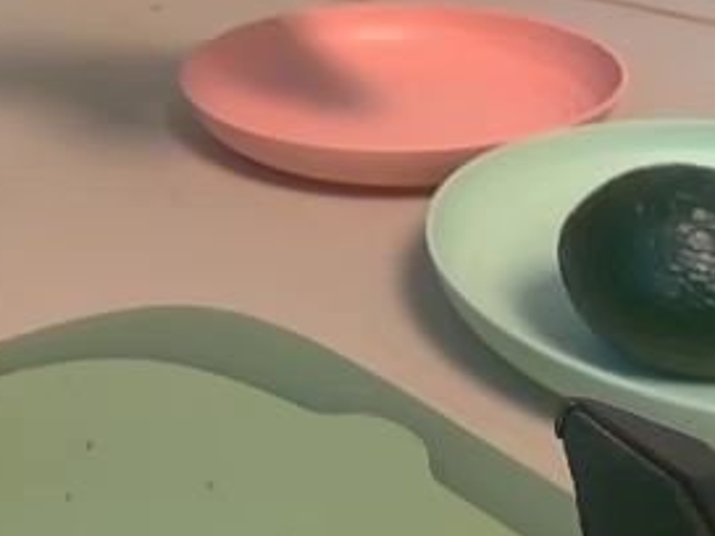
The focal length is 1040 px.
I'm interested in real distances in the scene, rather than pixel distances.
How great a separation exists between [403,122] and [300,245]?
0.113 meters

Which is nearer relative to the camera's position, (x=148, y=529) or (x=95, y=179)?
(x=148, y=529)

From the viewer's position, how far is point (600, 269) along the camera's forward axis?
306 millimetres

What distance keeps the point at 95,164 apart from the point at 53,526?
0.757 feet

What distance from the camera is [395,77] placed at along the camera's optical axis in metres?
0.522

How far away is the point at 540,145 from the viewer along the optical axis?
403mm

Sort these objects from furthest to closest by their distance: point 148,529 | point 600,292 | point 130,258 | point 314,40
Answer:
point 314,40 > point 130,258 > point 600,292 > point 148,529

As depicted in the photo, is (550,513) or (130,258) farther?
(130,258)

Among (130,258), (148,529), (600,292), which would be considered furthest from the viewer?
(130,258)

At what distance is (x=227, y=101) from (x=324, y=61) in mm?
76

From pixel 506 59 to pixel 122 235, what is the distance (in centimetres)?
23.3

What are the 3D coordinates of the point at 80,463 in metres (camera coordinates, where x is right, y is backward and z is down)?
(-0.075, -0.272, 0.053)

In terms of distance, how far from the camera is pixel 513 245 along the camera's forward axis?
0.371 meters

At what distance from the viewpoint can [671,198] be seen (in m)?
0.305

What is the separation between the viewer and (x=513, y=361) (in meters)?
0.309

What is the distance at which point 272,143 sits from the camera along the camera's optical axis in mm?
418

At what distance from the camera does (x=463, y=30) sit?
55.9 cm

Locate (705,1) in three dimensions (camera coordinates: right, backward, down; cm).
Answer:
(20.0, -66.7, -15.4)

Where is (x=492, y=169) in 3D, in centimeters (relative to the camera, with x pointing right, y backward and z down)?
(4.7, -38.8, -3.4)

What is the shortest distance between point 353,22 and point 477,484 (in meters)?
0.346

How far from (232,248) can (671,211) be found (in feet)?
0.508

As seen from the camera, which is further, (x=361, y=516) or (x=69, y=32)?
(x=69, y=32)

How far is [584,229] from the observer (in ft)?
1.025
